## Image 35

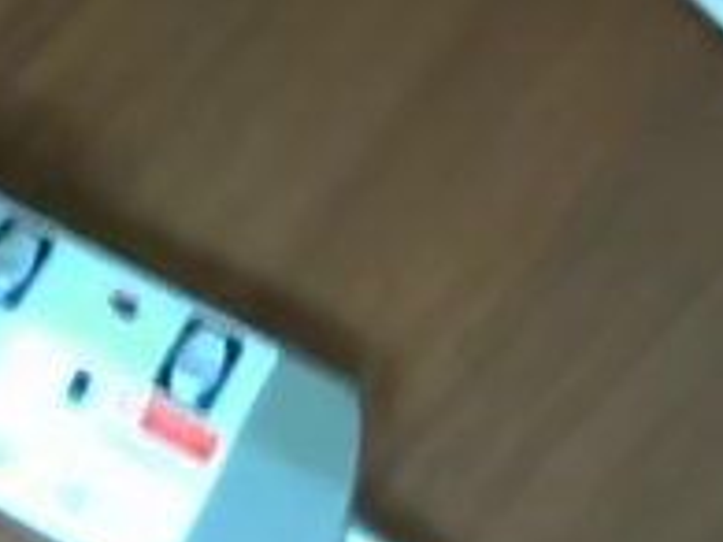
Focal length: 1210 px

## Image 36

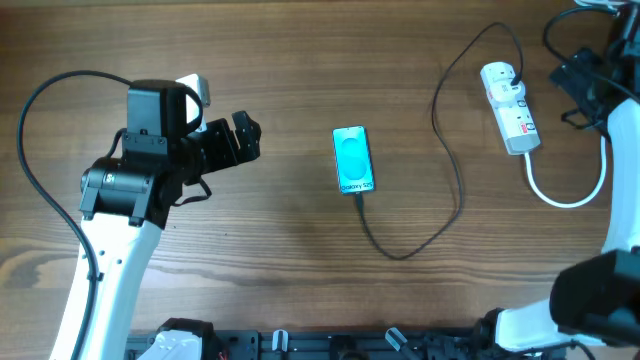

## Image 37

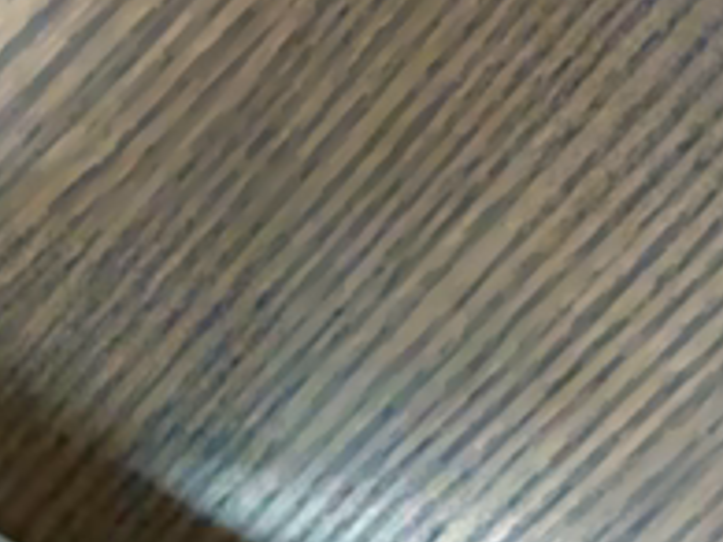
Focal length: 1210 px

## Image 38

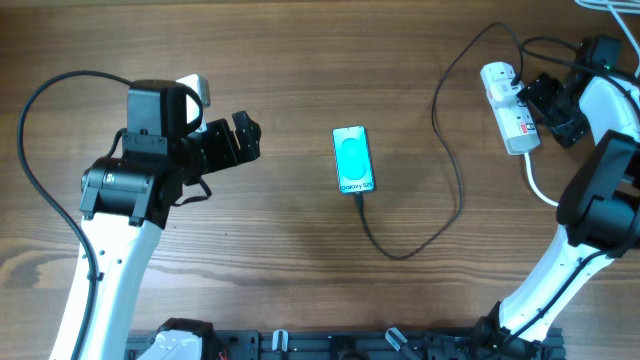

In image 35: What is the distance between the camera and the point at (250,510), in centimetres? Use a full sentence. Measured from the camera, the point at (250,510) is 29.1 cm away.
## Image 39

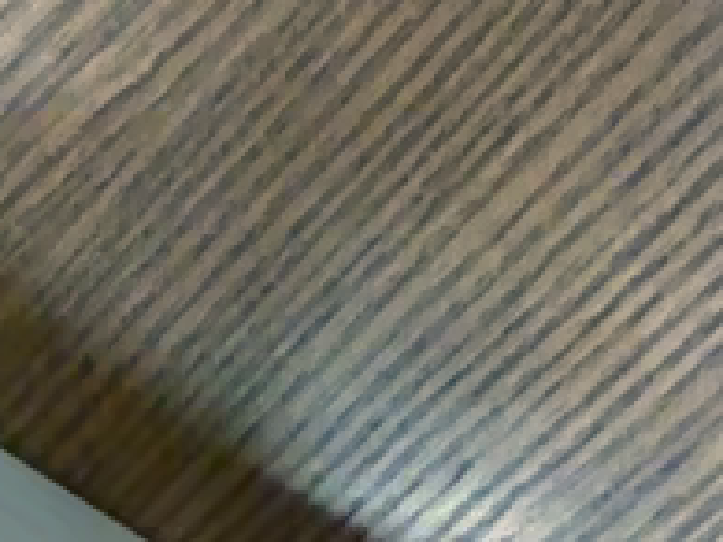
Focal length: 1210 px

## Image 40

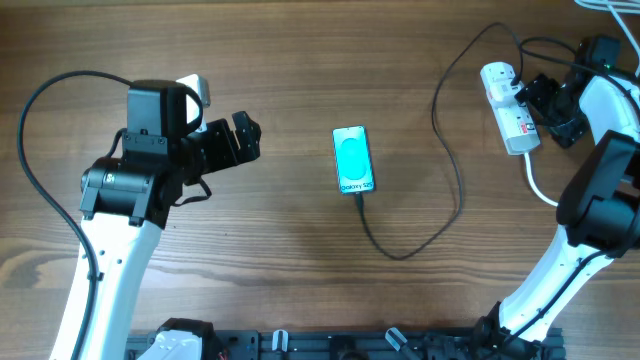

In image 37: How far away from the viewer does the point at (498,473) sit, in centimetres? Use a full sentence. The range from the camera to the point at (498,473) is 11.6 cm.
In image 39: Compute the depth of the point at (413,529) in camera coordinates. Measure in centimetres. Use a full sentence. Measured from the camera, the point at (413,529) is 11.8 cm away.
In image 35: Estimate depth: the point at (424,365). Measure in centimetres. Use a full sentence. The z-distance from the camera to the point at (424,365) is 31.8 cm.
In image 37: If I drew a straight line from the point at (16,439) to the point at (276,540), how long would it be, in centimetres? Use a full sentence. Between the point at (16,439) and the point at (276,540), the distance is 2.8 cm.
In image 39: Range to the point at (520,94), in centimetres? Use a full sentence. The image puts the point at (520,94) at a depth of 10.6 cm.
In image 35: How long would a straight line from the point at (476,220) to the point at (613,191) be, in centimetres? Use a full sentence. In the real scene, the point at (476,220) and the point at (613,191) are separated by 3.7 cm, point to point.
